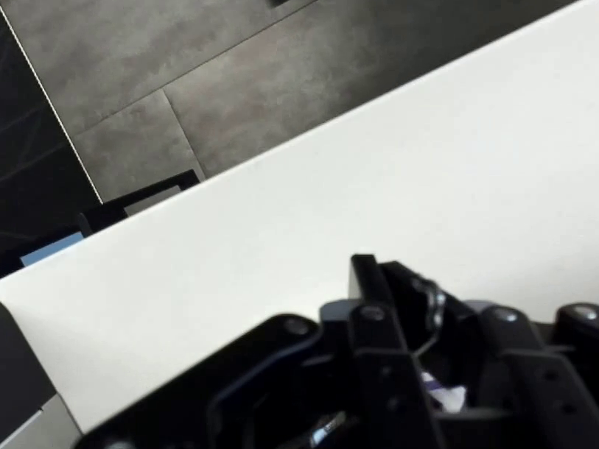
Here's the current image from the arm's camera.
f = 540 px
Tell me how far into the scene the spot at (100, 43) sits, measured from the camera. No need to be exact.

1.23m

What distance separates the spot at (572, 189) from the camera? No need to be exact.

0.25m

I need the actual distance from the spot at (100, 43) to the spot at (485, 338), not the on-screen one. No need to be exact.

1.29m

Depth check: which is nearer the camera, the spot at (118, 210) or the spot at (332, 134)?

the spot at (332, 134)

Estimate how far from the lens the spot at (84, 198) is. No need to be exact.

1.35m

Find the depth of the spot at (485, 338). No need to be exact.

0.11m

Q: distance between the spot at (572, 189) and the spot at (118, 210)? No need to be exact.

0.35m

